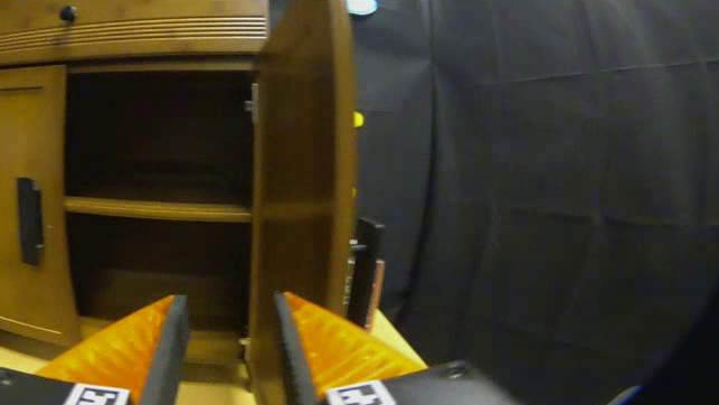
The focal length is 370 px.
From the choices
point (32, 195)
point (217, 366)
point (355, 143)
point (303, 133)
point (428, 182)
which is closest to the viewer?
point (355, 143)

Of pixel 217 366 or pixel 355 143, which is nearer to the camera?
pixel 355 143

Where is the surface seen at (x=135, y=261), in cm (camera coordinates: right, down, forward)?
(-55.1, 19.8, 78.3)

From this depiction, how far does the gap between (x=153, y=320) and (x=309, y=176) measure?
13.9 cm

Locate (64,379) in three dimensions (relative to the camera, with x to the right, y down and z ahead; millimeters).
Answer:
(-72, 64, 65)

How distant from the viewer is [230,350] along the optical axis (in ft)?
1.896

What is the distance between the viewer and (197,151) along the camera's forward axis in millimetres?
785

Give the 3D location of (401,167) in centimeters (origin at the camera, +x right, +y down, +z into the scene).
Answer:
(14.1, -12.4, 117.1)

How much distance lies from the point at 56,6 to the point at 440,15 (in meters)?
1.144

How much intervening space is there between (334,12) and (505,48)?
0.940 metres

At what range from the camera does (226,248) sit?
858mm

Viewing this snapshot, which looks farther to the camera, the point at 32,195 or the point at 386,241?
the point at 386,241

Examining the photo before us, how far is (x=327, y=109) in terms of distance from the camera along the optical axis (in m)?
0.185

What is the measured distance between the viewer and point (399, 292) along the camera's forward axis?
1303 mm

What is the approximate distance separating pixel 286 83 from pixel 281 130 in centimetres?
4.8

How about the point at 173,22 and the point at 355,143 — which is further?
the point at 173,22

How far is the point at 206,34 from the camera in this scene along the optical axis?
0.382m

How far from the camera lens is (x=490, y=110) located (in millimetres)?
995

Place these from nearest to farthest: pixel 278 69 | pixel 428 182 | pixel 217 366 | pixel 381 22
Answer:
pixel 278 69
pixel 217 366
pixel 381 22
pixel 428 182

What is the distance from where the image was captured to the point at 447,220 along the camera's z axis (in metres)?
1.175

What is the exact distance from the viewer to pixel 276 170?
1.060 feet

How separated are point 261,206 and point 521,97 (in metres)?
0.820

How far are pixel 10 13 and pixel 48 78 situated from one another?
0.539 feet
